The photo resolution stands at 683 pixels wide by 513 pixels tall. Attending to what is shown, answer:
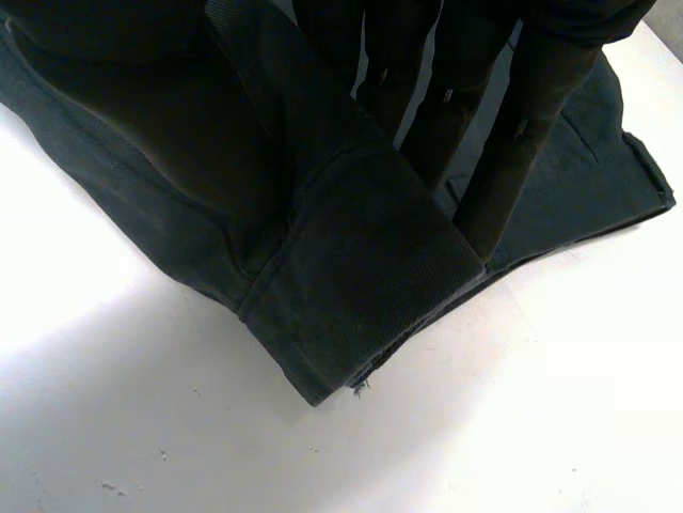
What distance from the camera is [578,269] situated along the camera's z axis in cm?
26.6

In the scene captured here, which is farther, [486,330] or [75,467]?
[486,330]

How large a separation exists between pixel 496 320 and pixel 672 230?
223mm

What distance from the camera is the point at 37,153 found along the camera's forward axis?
163 millimetres

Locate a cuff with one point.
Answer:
(363, 268)

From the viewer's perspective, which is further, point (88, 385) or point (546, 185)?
point (546, 185)

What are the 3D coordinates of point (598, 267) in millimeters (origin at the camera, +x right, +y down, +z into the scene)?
(171, 10, 274)

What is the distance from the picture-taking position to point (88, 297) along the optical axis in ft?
0.488

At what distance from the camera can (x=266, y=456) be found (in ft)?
0.491

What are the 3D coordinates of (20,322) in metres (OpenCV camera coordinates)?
(-0.106, 0.023, 0.139)

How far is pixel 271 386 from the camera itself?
16.0cm

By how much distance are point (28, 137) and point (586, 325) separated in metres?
0.293

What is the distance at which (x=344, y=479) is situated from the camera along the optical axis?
0.157 meters

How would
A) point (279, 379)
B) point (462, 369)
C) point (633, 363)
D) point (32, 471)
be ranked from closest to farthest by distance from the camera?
point (32, 471), point (279, 379), point (462, 369), point (633, 363)

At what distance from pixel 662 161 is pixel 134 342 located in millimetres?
457

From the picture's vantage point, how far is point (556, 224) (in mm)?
258

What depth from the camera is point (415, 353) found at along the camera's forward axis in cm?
19.3

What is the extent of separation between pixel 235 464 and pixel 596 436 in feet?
0.594
